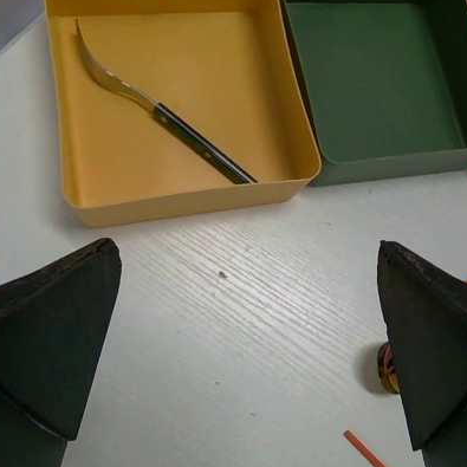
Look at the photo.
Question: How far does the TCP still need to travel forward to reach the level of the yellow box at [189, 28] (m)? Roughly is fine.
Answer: I'd say 0.31 metres.

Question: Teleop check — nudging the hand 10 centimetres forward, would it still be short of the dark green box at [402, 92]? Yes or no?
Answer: yes

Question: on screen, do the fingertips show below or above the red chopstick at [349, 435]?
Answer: The fingertips appear above the red chopstick at [349, 435] in the picture.

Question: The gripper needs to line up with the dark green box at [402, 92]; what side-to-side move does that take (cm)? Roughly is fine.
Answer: For the dark green box at [402, 92]: 14 centimetres right.

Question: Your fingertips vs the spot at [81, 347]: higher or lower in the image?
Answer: The fingertips are higher in the image.

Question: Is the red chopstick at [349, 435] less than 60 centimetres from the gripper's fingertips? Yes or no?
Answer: yes

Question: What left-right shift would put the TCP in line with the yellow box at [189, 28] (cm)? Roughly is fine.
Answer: 6 centimetres left or so.

